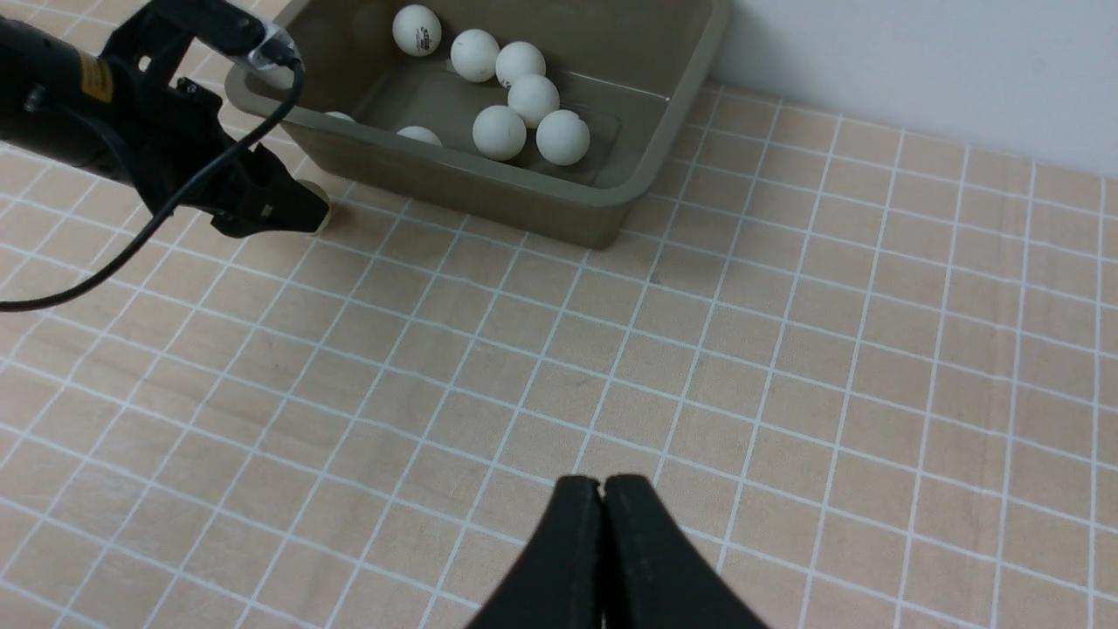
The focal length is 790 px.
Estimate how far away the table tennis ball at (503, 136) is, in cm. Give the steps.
True size ~ 4.0 cm
Edges: (480, 113), (519, 152)
Apparent size = sqrt((519 - 480)**2 + (152 - 113)**2) = 55 px
Distance = focal length * true size / apparent size = 790 * 4.0 / 55 = 57.5 cm
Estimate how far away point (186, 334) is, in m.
0.537
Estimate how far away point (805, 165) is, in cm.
59.8
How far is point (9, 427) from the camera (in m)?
0.503
